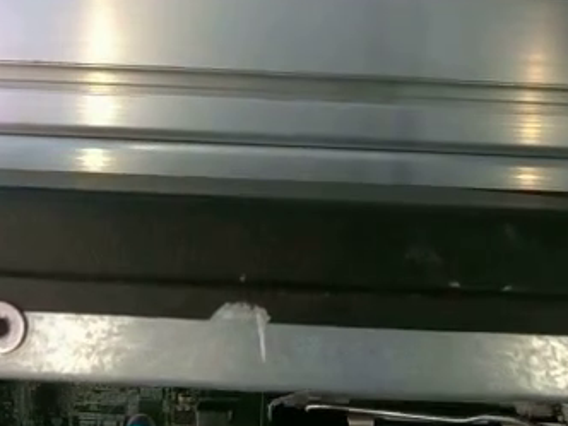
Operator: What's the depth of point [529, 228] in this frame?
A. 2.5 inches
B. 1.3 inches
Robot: A
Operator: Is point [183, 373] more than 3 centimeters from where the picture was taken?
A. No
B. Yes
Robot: B
